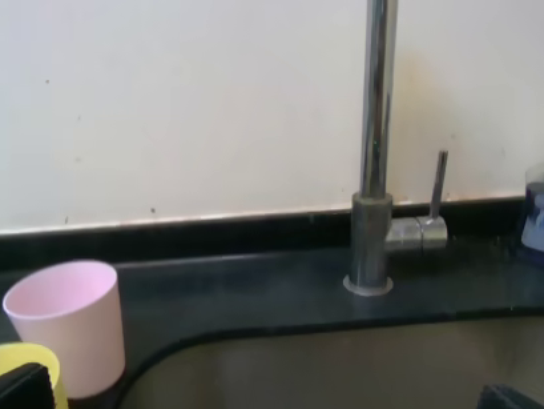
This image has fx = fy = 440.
<question>Suppose the pink cup leans over sideways onto the chrome faucet. Which side of the pink cup should be propped, left or right, camera's view?</question>
<answer>right</answer>
<question>A vertical partition drawn in the image halfway between the pink cup and the chrome faucet splits the picture in two. Which part holds the chrome faucet: left or right?</question>
<answer>right</answer>
<question>Suppose the photo is turned upside down. Does the chrome faucet end up nearer the top than the pink cup?</question>
<answer>no</answer>
